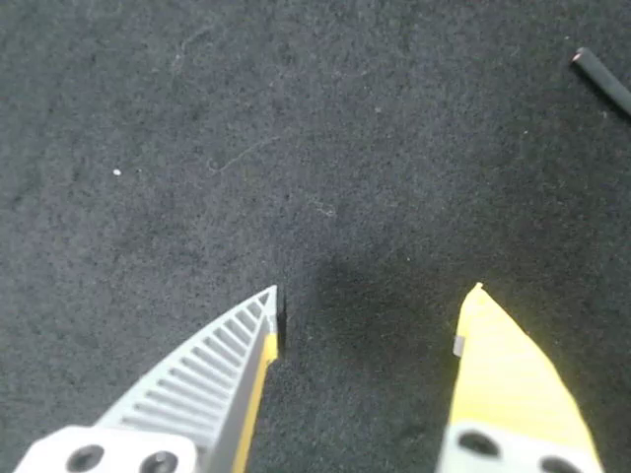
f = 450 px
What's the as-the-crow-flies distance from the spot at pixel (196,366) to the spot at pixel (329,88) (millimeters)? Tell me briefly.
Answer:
About 89 millimetres.
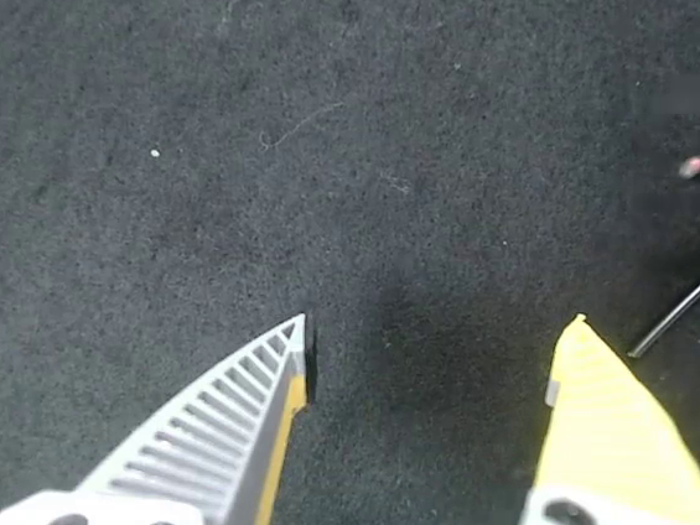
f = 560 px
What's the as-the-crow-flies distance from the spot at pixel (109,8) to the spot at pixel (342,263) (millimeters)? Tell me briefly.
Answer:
About 92 millimetres.
